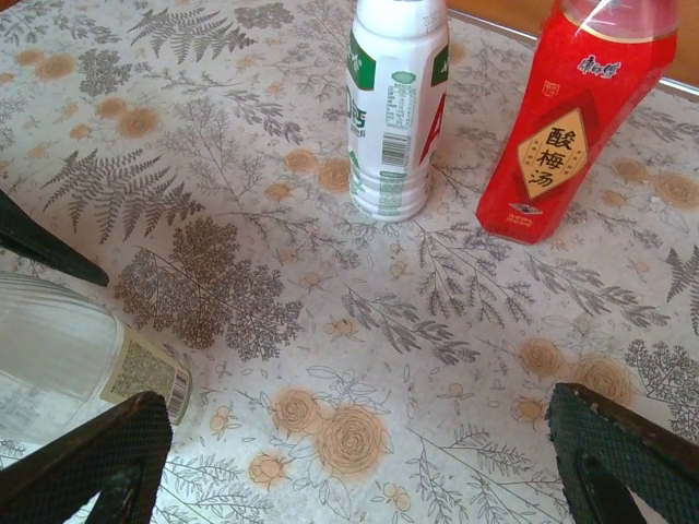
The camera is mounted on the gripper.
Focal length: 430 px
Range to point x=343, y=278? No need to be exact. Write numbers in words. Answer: Three hundred twenty-nine millimetres
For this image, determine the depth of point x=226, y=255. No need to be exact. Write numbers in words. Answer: Three hundred forty-three millimetres
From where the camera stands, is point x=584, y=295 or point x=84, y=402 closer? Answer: Point x=84, y=402
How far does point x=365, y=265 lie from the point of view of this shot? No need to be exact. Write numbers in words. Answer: Three hundred thirty-four millimetres
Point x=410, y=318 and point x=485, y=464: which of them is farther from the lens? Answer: Point x=410, y=318
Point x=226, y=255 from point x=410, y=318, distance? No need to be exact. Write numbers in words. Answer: One hundred fifty-four millimetres
